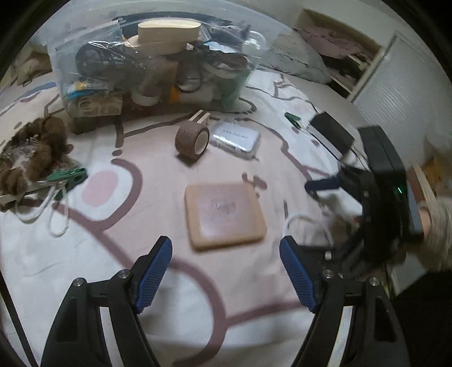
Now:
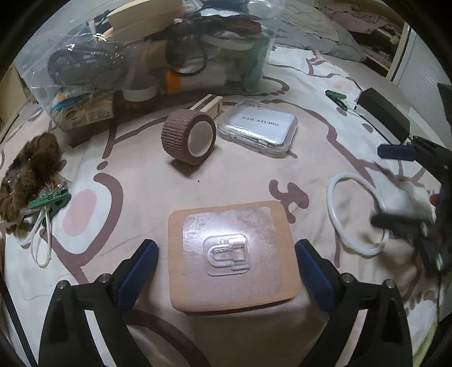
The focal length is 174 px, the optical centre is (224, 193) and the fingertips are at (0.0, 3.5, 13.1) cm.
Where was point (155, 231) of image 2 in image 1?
[171, 200]
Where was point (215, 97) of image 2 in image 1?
[205, 112]
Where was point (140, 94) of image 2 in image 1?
[148, 100]
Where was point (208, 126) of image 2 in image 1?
[206, 135]
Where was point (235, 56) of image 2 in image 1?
[220, 80]
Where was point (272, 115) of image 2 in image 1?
[244, 131]
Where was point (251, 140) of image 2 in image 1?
[231, 147]
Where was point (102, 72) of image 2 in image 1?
[125, 75]
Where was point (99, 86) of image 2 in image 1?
[118, 86]
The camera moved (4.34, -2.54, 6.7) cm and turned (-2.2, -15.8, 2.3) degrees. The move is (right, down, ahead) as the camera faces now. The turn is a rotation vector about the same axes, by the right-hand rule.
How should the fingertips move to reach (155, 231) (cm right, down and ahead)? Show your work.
Match in image 1: (171, 200)
Lens distortion: small
Corrected for the turn = (171, 200) rotated by (2.2, 15.8, -2.3) degrees = (221, 194)
Shift in x = 221 - 155 = 66 px
Pixels from centre = 221 - 224 = -3 px
Depth = (focal length · move right - pixels from centre · move ahead) / shift = (174 · 4.34 - (-3) · 6.7) / 66 = (755.16 - (-20.1)) / 66 = 775.26 / 66 = 11.7 cm
Right of the camera ≈ -5.0 cm
Down from the camera ≈ 2.8 cm
Offset = (right, down, depth) - fingertips = (-5.0, 2.8, 11.7) - (0.0, 3.5, 13.1) = (-5.0, -0.7, -1.4) cm
Would closing now pinch that exact spot? maybe
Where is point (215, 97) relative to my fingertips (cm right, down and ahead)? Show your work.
Match in image 1: (205, 112)
Lens distortion: significant, but it mostly cancels in the depth
Corrected for the turn = (205, 112) rotated by (2.2, 15.8, -2.3) degrees = (250, 103)
Shift in x = 250 - 215 = 35 px
Pixels from centre = 250 - 224 = 26 px
Depth = (focal length · move right - pixels from centre · move ahead) / shift = (174 · 4.34 - 26 · 6.7) / 35 = (755.16 - 174.2) / 35 = 580.96 / 35 = 16.6 cm
Right of the camera ≈ -1.0 cm
Down from the camera ≈ -10.3 cm
Offset = (right, down, depth) - fingertips = (-1.0, -10.3, 16.6) - (0.0, 3.5, 13.1) = (-1.0, -13.8, 3.5) cm
Would closing now pinch that exact spot? no
